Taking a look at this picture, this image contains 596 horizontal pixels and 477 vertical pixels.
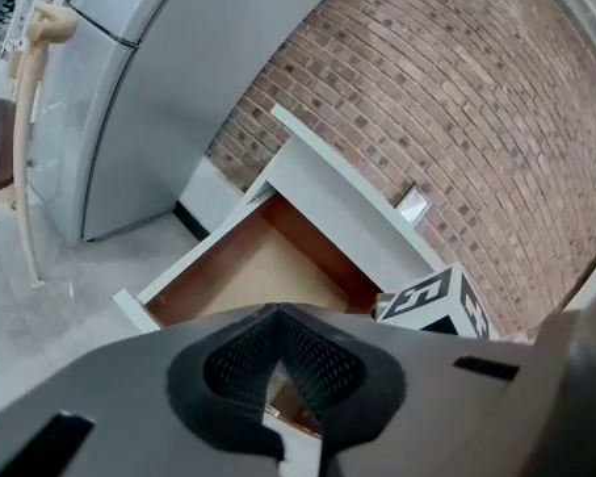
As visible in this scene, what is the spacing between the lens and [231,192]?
0.879 m

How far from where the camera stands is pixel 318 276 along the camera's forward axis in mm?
440

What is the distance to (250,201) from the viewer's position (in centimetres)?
30.0

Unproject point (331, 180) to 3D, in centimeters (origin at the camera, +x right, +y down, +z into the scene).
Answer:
(4.6, -7.7, 25.9)

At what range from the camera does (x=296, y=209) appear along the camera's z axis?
391mm

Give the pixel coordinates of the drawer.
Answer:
(204, 259)

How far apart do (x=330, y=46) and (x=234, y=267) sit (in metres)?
0.865

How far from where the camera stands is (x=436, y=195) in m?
0.715

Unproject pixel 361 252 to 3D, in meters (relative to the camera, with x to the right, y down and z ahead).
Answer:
(0.093, 0.022, 0.289)

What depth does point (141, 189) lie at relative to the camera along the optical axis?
1.911ft

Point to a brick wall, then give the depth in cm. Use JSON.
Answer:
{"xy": [447, 97], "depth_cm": 56.2}

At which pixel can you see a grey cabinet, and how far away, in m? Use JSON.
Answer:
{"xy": [185, 32], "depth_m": 0.256}

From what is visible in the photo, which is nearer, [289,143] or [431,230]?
[289,143]

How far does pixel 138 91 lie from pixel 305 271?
0.570 m

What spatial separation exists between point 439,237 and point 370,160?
0.440 meters

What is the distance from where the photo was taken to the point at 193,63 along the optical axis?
35.1 centimetres

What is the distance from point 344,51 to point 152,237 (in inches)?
44.45

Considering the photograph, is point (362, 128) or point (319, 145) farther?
point (362, 128)

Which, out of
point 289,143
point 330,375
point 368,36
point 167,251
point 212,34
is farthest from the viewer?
point 167,251

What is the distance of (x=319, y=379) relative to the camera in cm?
8.3
